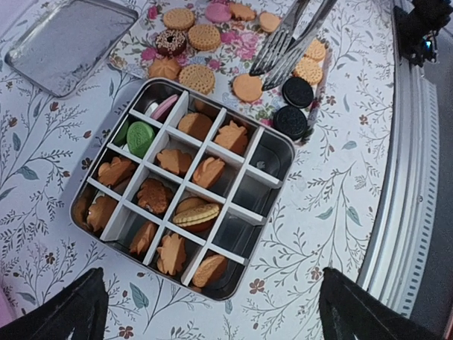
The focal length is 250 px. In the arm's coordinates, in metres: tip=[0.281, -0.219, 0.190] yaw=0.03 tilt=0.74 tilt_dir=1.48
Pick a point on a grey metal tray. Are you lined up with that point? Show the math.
Grey metal tray: pixel (246, 191)
Where the gripper would land if it went straight down: (198, 255)
Offset right in the image ~ 0.060 m
Offset up in the image ~ 0.069 m
Image right, in the arm's axes = (cos(yaw), sin(yaw)) = (cos(0.03), sin(0.03)) = (1.000, 0.030)
Image up, in the arm's axes = (-sin(yaw), cos(yaw)) = (-0.030, 1.000)
Move = offset right * image right + offset up * image up = 0.060 * (1.000, 0.030) + 0.069 * (-0.030, 1.000) = (0.058, 0.071) m
New position = tip + move = (0.281, -0.219) + (0.058, 0.071) = (0.339, -0.148) m
Length of the move = sqrt(0.058**2 + 0.071**2) = 0.092 m
Lined up (within 0.02 m)? 0.092 >= 0.02, so no
